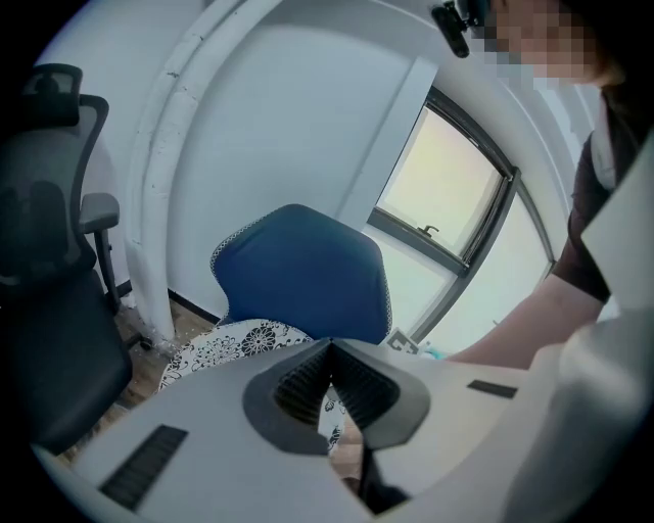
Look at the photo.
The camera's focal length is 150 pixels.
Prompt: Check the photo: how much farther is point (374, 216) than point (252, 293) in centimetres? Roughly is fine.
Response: About 40 centimeters.

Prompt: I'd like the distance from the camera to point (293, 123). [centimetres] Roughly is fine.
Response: About 42 centimeters.

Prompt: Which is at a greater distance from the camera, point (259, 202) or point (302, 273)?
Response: Point (259, 202).

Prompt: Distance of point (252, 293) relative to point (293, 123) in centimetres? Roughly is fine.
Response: About 57 centimeters.

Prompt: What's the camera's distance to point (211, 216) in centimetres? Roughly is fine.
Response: About 54 centimeters.

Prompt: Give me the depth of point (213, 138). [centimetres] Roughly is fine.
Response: About 42 centimeters.

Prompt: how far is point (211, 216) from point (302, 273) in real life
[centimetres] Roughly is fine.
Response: About 51 centimeters.

